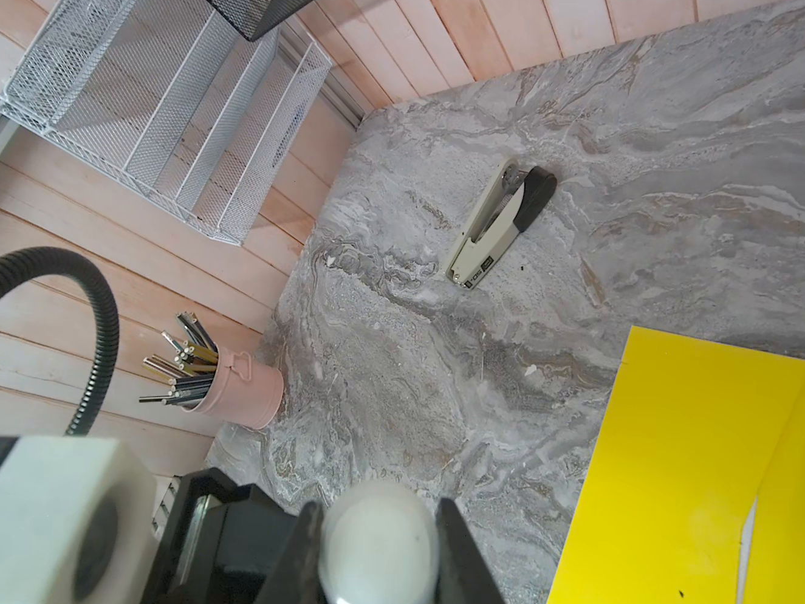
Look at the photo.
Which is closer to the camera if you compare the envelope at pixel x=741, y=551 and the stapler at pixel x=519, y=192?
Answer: The envelope
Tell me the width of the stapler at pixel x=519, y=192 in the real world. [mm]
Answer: ~56mm
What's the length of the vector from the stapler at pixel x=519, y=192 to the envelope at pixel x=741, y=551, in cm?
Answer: ~32.3cm
